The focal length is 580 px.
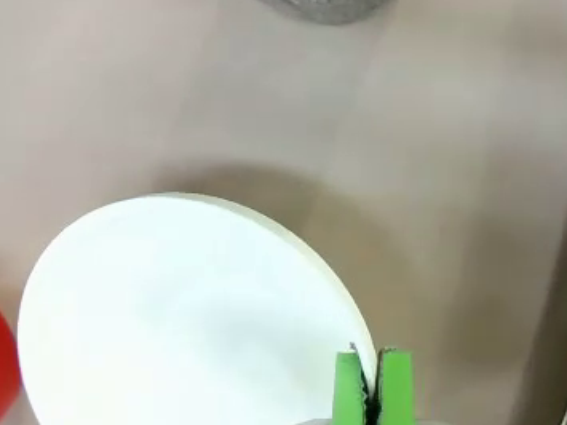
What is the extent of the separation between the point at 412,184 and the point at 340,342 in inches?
2.18

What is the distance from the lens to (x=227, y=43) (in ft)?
0.59

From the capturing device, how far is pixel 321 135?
18.0 centimetres

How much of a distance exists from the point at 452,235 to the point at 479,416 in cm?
6.8

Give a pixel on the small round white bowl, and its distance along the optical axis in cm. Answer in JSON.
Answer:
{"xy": [174, 334], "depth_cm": 17.4}

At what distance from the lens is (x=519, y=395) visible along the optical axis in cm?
18.5

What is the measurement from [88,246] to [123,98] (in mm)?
59

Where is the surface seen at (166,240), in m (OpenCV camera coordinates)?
(-0.032, 0.008, 0.158)

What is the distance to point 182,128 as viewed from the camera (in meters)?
0.19

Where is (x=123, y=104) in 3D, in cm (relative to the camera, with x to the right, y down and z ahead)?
(-5.5, -3.7, 19.3)

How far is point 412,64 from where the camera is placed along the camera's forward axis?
0.17 meters

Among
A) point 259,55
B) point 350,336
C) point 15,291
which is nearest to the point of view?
point 350,336

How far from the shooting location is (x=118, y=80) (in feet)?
0.63

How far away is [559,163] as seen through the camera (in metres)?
0.17

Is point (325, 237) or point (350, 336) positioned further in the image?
point (325, 237)

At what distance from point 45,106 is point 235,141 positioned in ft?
0.25

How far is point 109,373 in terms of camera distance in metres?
0.18

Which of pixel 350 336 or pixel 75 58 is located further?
pixel 75 58
